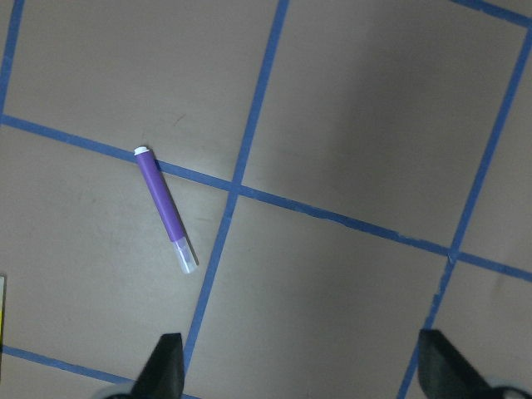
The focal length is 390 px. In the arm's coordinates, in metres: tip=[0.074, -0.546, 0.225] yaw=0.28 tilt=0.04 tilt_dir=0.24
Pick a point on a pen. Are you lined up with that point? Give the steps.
Pen: pixel (145, 158)
Going straight down, the gripper lands at: (273, 229)
Gap right in the image ≈ -0.125 m
Gap up in the image ≈ 0.076 m
Image right, in the arm's axes = (cos(yaw), sin(yaw)) = (cos(0.28), sin(0.28)) = (0.961, 0.276)
Image up, in the arm's axes = (-sin(yaw), cos(yaw)) = (-0.276, 0.961)
Move = gap right * image right + gap up * image up = -0.125 * (0.961, 0.276) + 0.076 * (-0.276, 0.961) = (-0.141, 0.039) m
Target = tip + move = (0.074, -0.546) + (-0.141, 0.039) = (-0.067, -0.507) m
Distance to move = sqrt((-0.141)^2 + 0.039^2) = 0.146 m
Lined up (within 0.02 m)? 0.146 >= 0.02, so no
